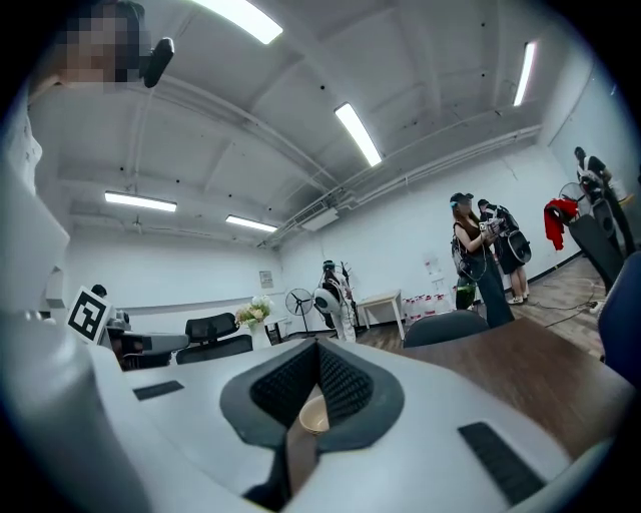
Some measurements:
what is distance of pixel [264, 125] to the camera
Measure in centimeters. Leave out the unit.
159.6
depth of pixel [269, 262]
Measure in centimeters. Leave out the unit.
463.3
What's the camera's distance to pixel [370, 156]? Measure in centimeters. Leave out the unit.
193.3
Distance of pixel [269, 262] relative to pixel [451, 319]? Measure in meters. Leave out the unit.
4.644
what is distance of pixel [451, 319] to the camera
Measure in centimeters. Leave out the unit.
55.4
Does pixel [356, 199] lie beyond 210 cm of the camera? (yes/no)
yes
